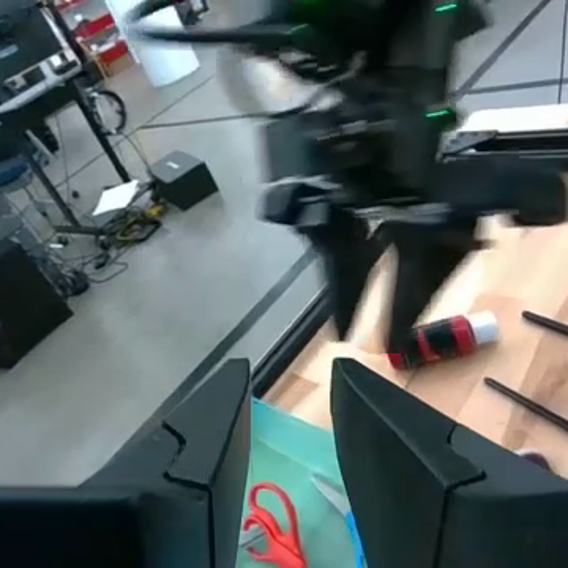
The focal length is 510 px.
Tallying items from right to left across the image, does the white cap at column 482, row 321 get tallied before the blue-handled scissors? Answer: Yes.
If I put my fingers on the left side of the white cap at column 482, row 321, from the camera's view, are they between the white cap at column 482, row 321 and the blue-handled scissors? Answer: Yes.
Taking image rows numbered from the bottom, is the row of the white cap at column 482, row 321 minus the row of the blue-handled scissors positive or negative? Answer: Positive.
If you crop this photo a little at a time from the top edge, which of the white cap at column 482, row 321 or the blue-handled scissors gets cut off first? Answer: The white cap.
